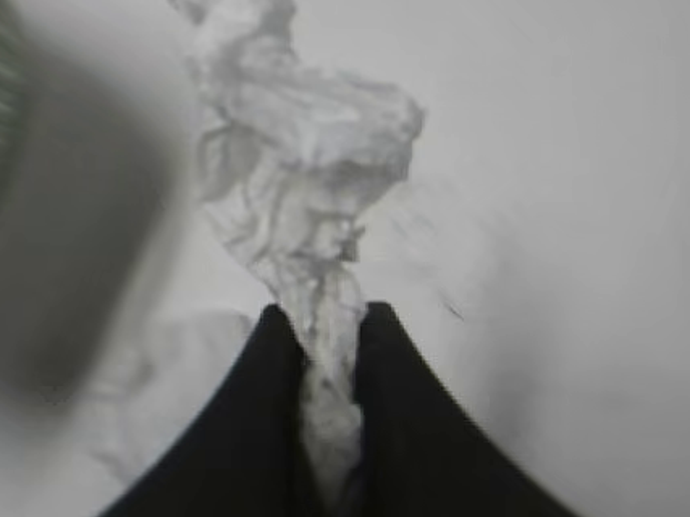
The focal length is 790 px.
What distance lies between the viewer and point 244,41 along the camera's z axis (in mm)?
129

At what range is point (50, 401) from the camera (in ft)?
0.983

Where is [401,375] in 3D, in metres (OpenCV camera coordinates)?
(0.007, 0.014, 0.097)

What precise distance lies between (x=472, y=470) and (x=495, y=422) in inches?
8.21

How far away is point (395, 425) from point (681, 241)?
223mm

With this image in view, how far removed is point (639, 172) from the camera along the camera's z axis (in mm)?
283

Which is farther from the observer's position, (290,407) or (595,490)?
(595,490)

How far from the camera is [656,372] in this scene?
0.275 metres

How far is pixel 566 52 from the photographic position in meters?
0.290

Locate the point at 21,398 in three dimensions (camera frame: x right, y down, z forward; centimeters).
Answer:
(-12.1, 5.2, 30.1)

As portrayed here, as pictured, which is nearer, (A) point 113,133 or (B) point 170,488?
(B) point 170,488

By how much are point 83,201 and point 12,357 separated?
6.4 cm

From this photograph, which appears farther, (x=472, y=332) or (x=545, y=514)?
(x=472, y=332)

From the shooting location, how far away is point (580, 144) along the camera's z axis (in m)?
0.286

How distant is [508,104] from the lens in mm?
291

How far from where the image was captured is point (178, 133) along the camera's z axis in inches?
12.00

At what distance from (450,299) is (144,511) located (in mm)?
221
